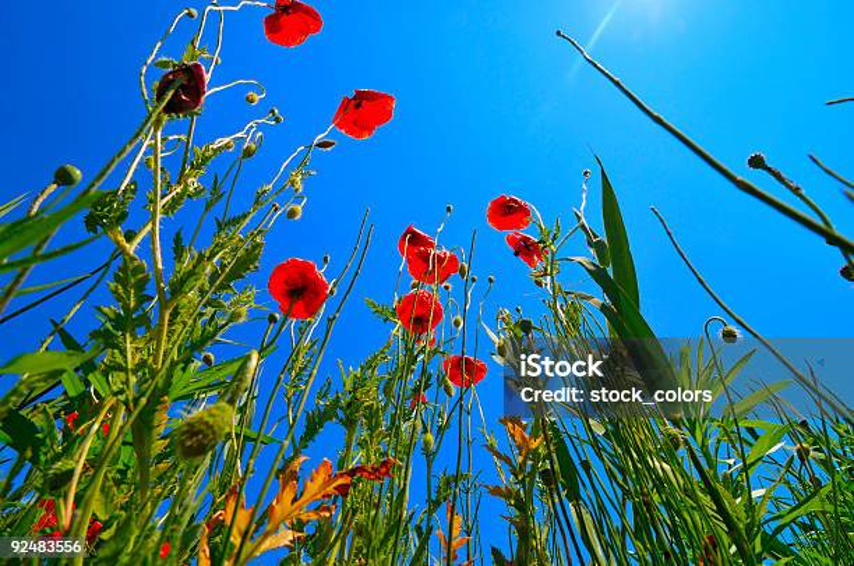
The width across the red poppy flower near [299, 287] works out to 2.3 inches.
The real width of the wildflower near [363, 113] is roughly 3.0 inches.
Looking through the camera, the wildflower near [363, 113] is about 34.8 inches away.
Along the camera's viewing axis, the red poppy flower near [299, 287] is 28.3 inches out.
